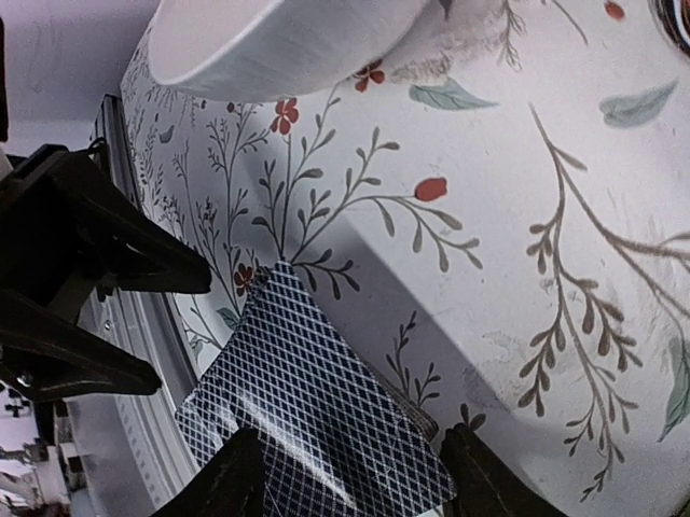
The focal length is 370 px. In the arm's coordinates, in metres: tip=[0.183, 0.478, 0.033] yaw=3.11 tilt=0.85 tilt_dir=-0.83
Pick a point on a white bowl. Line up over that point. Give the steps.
White bowl: pixel (238, 51)
Where the gripper would land: (361, 439)
Error right in the picture ≈ 0.003 m
Error up in the picture ≈ 0.095 m
Picture right, in the arm's axes = (cos(yaw), sin(yaw)) = (cos(3.11), sin(3.11)) = (-1.000, 0.032)
Picture up, in the arm's axes = (-sin(yaw), cos(yaw)) = (-0.032, -1.000)
Move = error right × picture right + error up × picture up = 0.003 × (-1.000, 0.032) + 0.095 × (-0.032, -1.000) = (-0.006, -0.095) m
Target = tip + move = (0.183, 0.478) + (-0.006, -0.095) = (0.177, 0.383) m
Distance to move = √((-0.006)² + (-0.095)²) = 0.095 m
Lined up before moving (within 0.02 m)? 0.095 ≥ 0.02, so no
